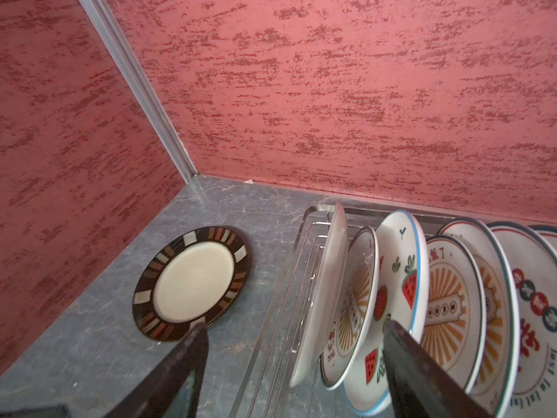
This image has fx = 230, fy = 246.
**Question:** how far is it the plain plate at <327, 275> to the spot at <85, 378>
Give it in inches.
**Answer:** Roughly 18.1 inches

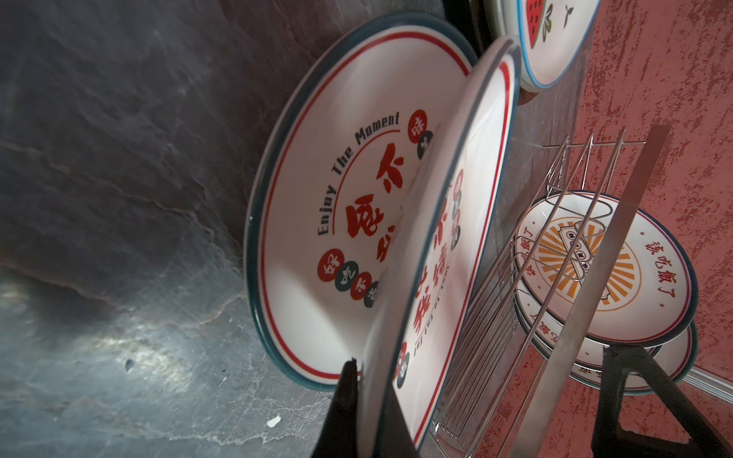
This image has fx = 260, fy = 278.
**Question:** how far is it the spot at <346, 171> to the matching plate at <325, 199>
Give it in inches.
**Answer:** Roughly 0.7 inches

